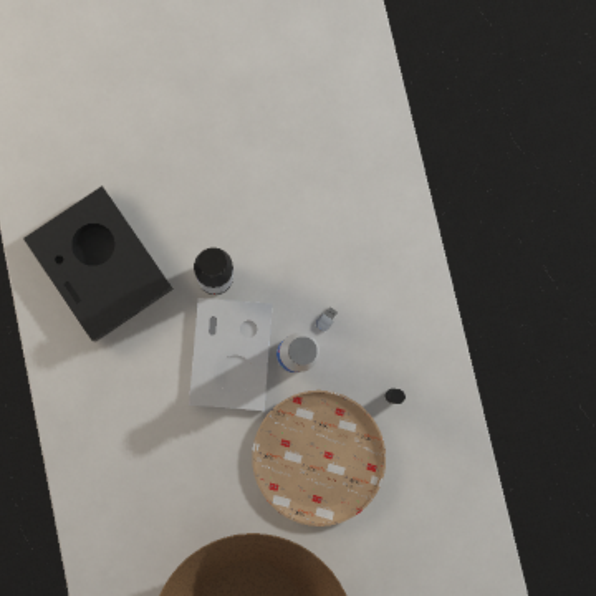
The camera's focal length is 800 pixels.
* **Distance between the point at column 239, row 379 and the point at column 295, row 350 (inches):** 5
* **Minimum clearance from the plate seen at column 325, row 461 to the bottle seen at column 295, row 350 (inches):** 1
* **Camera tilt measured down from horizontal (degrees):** 83
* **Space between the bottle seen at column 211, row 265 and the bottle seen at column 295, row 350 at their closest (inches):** 4
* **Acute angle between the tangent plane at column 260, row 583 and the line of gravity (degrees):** 90
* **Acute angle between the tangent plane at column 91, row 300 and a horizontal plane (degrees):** 0
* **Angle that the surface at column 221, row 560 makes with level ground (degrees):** 62
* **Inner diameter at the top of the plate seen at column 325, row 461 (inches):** 6
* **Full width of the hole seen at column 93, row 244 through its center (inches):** 2
